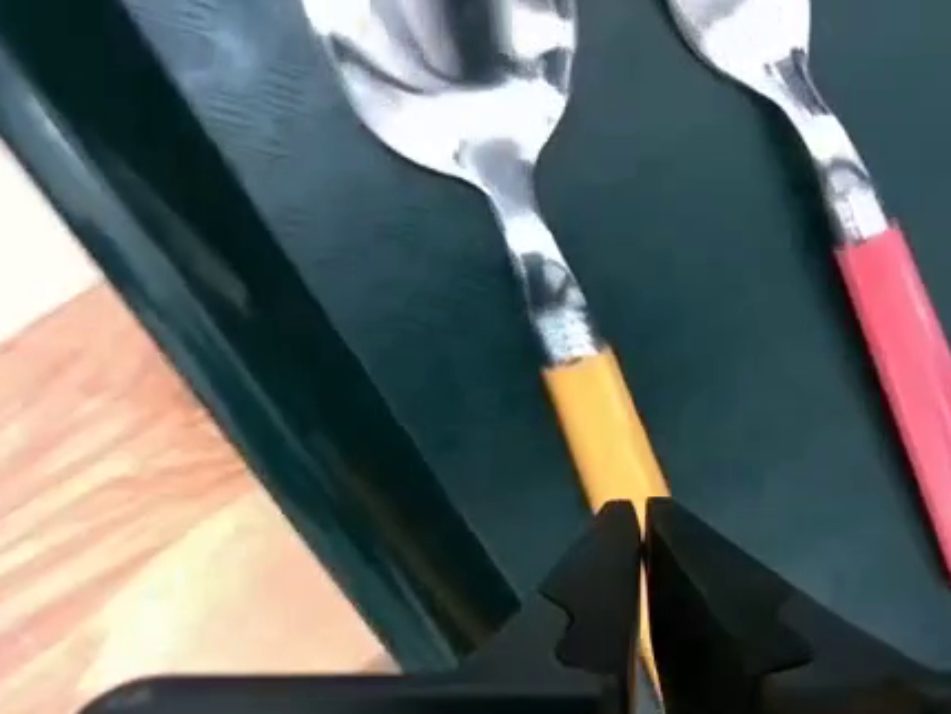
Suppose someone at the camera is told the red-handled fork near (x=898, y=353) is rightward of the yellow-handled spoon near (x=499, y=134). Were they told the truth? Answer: yes
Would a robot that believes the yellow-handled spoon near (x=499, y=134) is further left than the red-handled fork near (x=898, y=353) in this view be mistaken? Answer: no
